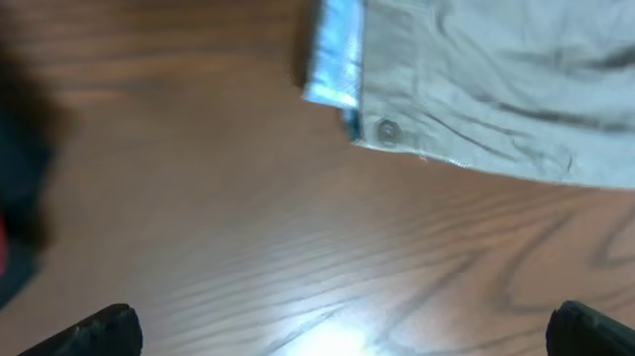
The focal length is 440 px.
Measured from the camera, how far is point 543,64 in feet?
1.074

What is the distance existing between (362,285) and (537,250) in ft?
0.475

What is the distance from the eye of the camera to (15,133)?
0.733 feet

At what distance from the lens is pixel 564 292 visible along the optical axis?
0.338 m

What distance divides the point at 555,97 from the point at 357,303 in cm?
22.2

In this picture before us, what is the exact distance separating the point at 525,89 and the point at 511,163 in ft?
0.195

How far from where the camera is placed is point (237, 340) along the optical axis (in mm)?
296

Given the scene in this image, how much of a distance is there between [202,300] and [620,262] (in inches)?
13.12

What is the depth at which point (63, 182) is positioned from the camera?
0.906ft

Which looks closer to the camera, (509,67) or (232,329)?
(232,329)

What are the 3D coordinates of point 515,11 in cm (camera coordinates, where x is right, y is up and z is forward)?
(15.2, 12.8, 32.2)

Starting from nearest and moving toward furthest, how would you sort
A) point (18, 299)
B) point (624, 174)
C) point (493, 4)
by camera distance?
point (18, 299), point (493, 4), point (624, 174)

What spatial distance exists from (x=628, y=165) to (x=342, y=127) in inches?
9.70

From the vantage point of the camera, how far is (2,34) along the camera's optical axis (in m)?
0.268

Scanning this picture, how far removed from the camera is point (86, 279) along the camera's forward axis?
280 mm

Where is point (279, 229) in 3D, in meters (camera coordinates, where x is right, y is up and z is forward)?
(-0.025, -0.035, 0.299)

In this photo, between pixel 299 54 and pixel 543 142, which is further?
pixel 543 142

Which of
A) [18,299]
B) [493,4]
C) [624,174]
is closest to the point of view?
[18,299]

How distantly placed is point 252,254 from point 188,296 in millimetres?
49

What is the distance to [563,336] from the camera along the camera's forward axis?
8.8 cm

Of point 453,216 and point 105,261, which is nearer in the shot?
point 105,261

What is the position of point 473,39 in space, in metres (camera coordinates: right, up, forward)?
(0.117, 0.104, 0.317)

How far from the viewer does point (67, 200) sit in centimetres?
27.7
